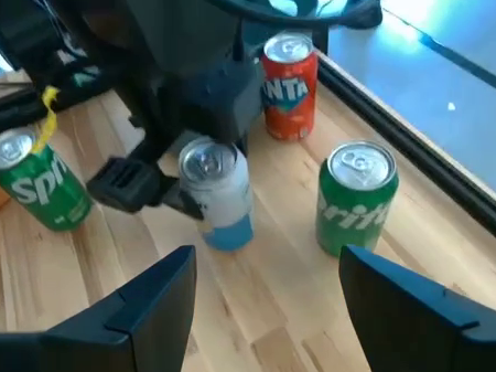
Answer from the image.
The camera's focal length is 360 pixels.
The approach-axis offset between the TCP and the red can near (290, 88) is 0.326 m.
Before approaching the red can near (290, 88), the arm must first move 0.046 m right and 0.029 m up.
